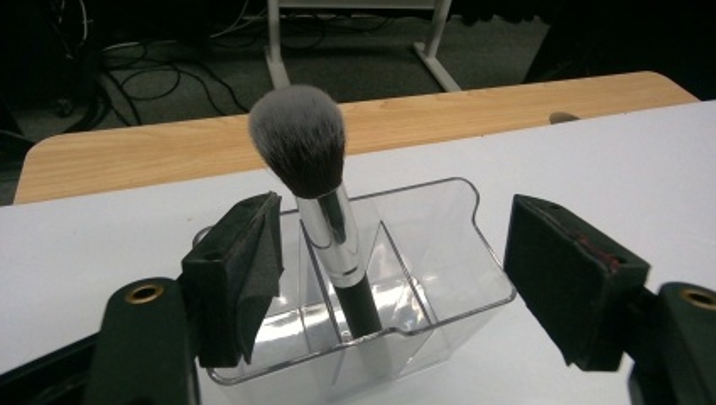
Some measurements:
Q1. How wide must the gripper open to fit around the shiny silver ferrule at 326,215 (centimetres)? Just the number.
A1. 1.9

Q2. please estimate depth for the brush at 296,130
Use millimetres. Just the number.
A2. 116

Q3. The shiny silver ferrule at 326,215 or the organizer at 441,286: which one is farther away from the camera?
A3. organizer

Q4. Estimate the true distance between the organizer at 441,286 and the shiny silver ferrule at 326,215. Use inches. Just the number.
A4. 4.0

